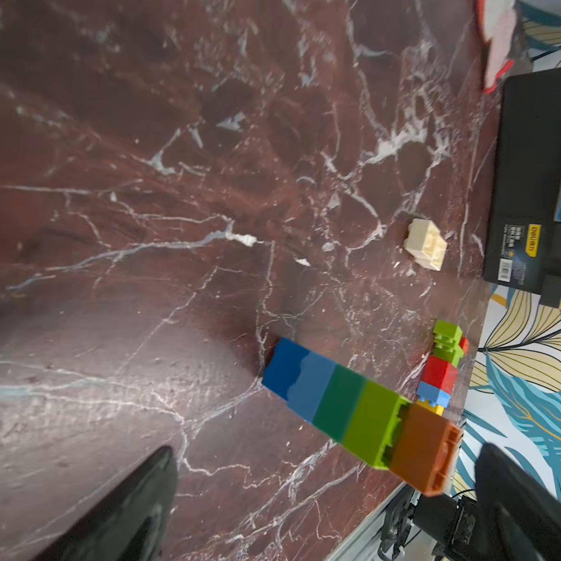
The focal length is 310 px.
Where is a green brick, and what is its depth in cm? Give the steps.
Position in the image: (375, 423)
Edges: (352, 415), (395, 433)
Span in the image = √((395 - 352)² + (433 - 415)²) = 47 px
Real span ≈ 2.1 cm
Depth = focal length · real span / span in the image = 310 · 2.1 / 47 = 13.9 cm
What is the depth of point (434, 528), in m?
0.48
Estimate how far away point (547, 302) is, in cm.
54.4
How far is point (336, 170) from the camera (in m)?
0.23
